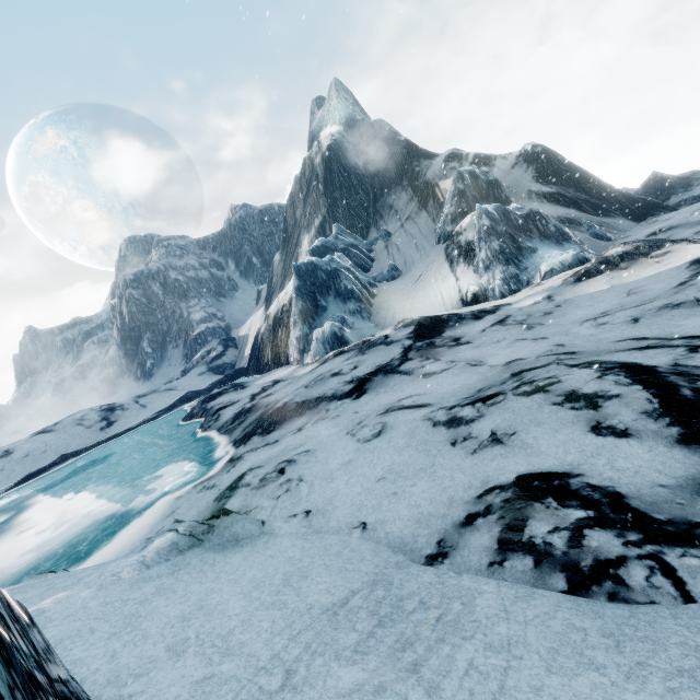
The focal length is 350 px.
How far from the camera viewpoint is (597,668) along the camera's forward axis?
1895 mm

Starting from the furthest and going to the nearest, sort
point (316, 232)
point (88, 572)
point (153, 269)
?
point (153, 269) → point (316, 232) → point (88, 572)

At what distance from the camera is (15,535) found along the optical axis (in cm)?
1302

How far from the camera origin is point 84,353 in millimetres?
69188

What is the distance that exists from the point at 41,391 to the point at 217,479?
8438cm

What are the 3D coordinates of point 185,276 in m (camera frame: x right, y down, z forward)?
(-31.75, -14.24, 67.50)

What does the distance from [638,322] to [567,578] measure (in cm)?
833

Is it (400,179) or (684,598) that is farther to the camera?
(400,179)

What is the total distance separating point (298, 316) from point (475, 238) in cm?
1405

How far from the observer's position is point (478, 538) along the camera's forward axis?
352cm

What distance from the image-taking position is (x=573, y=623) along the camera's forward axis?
2.26 meters

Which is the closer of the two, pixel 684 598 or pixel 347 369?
pixel 684 598

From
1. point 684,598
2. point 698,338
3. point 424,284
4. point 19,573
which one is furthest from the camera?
point 424,284

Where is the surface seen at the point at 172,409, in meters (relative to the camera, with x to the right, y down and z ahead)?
(-15.59, 5.23, 30.70)

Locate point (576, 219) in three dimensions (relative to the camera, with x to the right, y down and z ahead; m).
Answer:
(16.99, -9.79, 26.20)

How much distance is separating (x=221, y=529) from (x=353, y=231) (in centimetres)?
3906

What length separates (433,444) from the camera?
20.1 ft

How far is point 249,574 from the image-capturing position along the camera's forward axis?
405 centimetres

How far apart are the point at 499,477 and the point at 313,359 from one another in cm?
1989

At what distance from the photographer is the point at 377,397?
411 inches

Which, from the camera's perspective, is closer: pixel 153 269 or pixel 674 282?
pixel 674 282

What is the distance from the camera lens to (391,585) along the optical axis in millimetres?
3268

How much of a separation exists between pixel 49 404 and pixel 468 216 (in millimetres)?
71467
